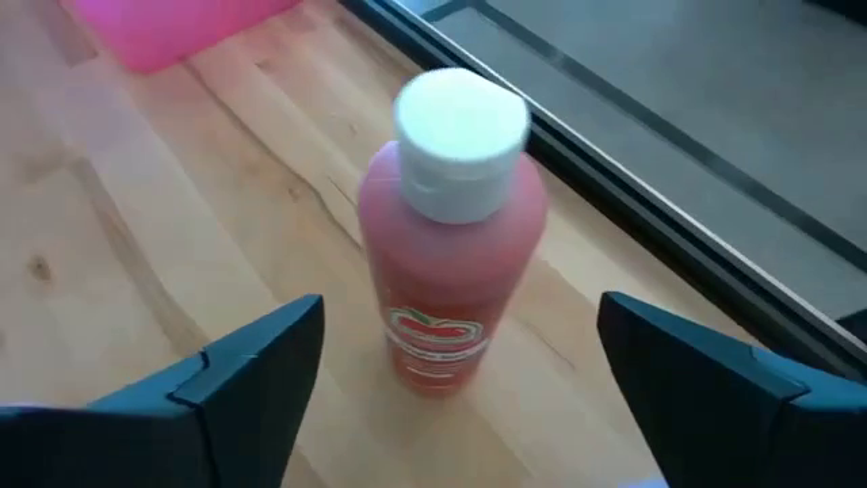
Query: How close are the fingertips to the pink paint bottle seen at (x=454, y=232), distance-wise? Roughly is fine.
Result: 1 in
